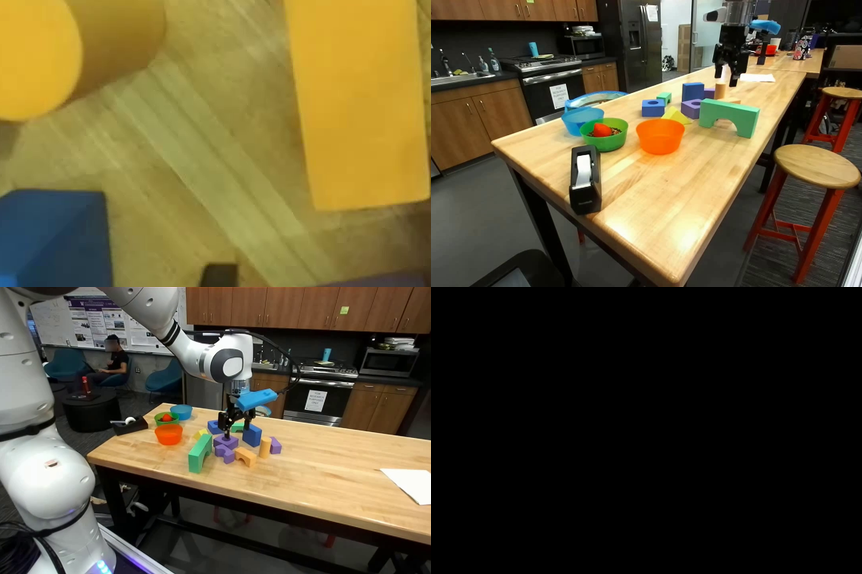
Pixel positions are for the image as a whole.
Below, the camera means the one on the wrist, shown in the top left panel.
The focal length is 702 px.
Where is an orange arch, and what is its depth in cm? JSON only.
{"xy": [359, 79], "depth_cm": 20.7}
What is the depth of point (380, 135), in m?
0.212
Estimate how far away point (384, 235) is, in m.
0.265
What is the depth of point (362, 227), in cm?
26.5
